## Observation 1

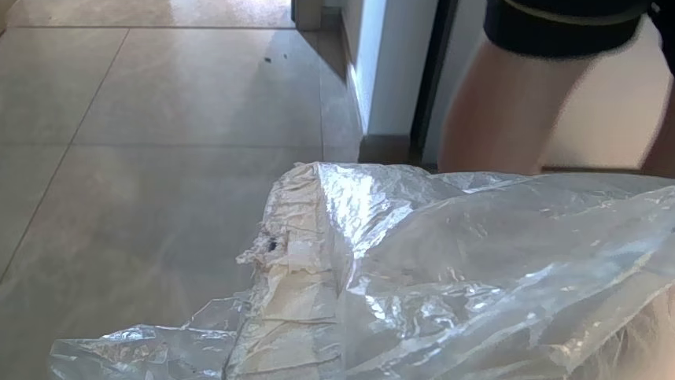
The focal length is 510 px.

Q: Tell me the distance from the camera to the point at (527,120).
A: Around 23.5 inches.
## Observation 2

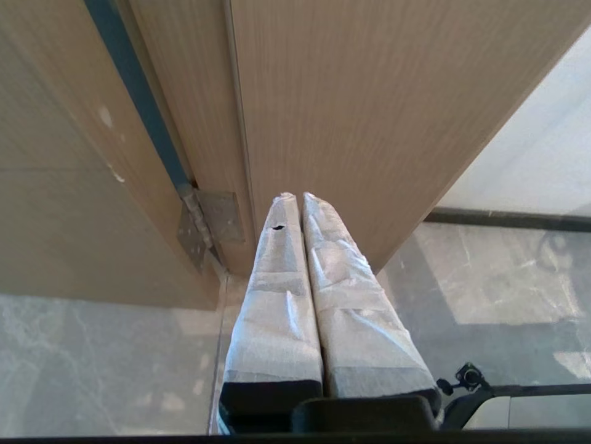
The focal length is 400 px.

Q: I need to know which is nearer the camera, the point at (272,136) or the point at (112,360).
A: The point at (272,136).
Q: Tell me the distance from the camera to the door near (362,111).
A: Around 11.2 inches.
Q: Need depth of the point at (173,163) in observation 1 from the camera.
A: Around 45.4 inches.
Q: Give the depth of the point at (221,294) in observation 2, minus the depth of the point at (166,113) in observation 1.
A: -22.7 inches.
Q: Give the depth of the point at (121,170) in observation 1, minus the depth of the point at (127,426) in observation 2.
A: 20.0 inches.
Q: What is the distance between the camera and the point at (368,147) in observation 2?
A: Around 12.7 inches.
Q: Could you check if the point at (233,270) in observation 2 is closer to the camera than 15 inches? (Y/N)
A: N.
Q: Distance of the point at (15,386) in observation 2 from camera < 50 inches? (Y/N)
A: Y.
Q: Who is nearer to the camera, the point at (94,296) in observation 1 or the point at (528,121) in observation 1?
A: The point at (528,121) in observation 1.
